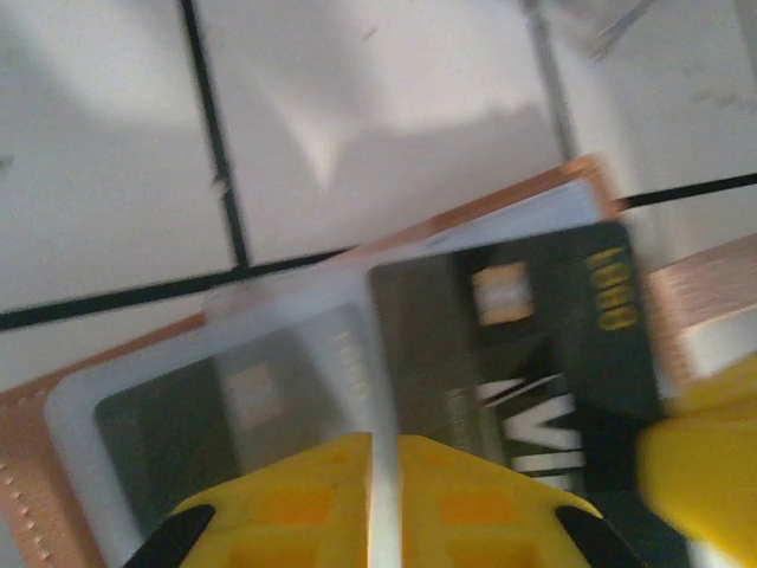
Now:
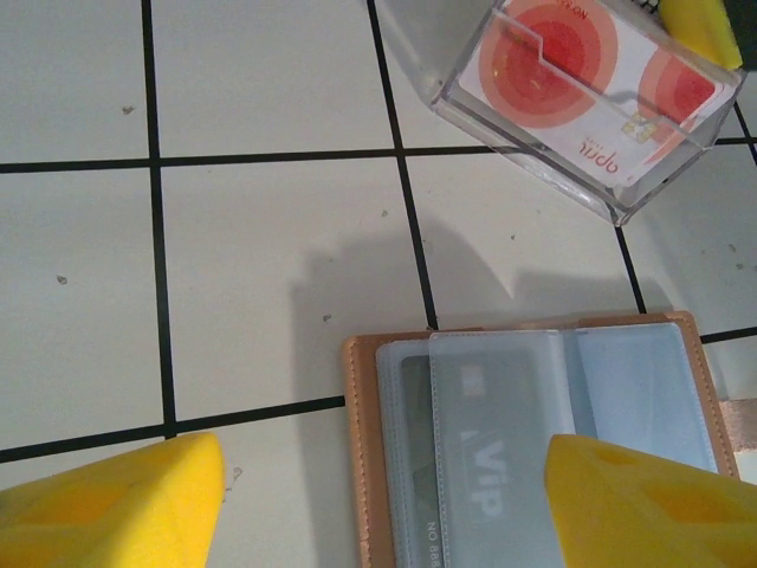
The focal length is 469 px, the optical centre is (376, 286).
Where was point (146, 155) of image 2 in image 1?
out of view
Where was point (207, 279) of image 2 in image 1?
out of view
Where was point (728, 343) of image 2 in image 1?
[680, 203]
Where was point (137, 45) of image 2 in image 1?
out of view
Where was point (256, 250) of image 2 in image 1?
out of view
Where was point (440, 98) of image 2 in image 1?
out of view
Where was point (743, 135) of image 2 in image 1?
out of view
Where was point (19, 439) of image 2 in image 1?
out of view
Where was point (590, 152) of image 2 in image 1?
out of view
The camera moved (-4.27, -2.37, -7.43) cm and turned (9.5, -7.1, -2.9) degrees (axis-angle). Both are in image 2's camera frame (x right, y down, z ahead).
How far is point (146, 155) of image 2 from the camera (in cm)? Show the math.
In image 1: out of view, so can't triangulate
Depth by eye: about 18.0 cm
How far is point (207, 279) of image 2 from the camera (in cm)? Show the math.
In image 1: out of view, so can't triangulate
Depth by eye: about 17.3 cm
